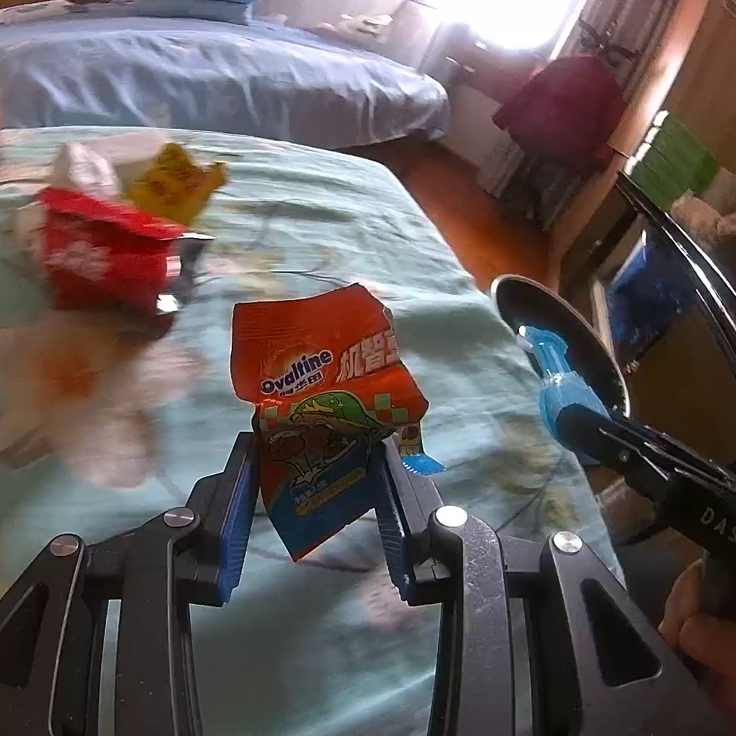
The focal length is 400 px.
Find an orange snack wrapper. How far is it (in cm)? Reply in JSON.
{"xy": [328, 383], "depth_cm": 11.2}
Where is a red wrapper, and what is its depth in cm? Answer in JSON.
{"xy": [105, 253], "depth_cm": 13.6}
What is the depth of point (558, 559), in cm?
5.7
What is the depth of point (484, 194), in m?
2.066
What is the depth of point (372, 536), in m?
0.145
